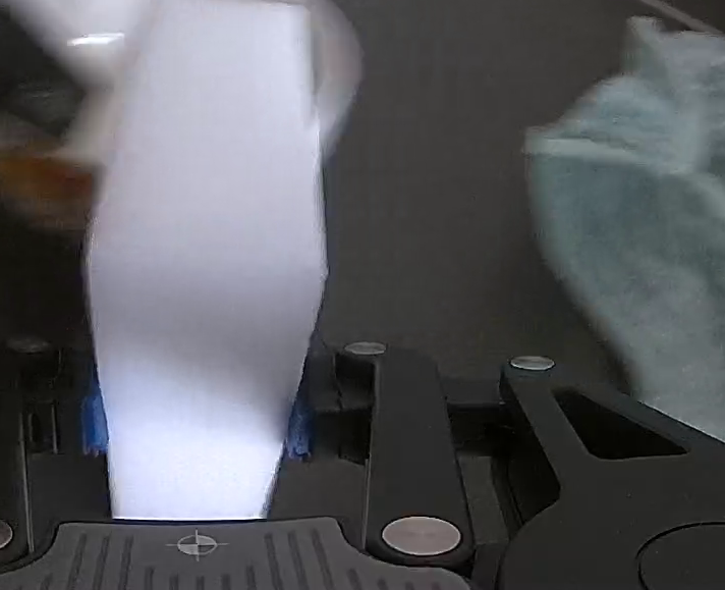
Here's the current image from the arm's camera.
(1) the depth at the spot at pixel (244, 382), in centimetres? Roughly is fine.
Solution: Approx. 10 centimetres.
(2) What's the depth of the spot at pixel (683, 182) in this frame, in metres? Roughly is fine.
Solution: Approx. 0.24 metres.
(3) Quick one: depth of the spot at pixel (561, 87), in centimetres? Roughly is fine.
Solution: Approx. 33 centimetres.
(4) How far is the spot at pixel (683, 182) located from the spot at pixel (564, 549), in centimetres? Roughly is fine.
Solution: Approx. 20 centimetres.
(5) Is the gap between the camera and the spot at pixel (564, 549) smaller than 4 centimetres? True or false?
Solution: False.
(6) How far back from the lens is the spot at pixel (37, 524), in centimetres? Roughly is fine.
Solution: Approx. 6 centimetres.
